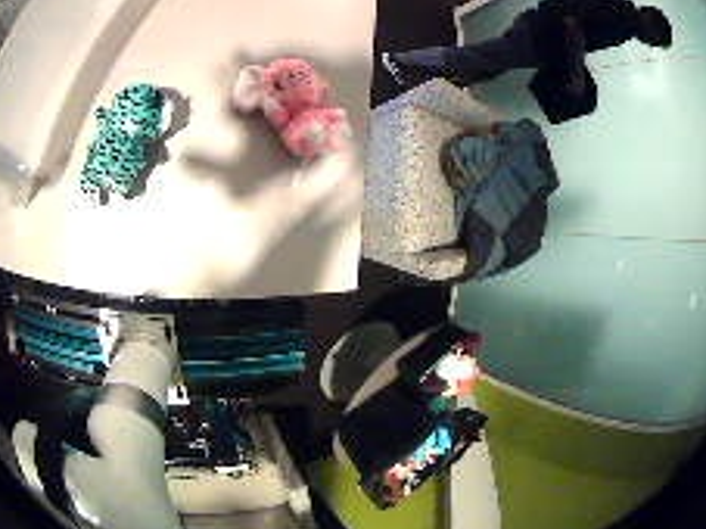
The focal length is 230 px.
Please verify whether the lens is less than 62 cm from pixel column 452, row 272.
nope
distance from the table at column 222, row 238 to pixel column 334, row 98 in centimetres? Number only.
30.3
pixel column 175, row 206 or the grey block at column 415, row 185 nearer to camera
pixel column 175, row 206
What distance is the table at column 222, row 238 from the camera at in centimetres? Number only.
30.5
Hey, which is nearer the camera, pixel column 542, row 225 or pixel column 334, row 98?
pixel column 334, row 98
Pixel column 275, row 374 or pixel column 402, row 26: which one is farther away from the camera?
pixel column 402, row 26
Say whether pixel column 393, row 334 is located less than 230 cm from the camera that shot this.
yep
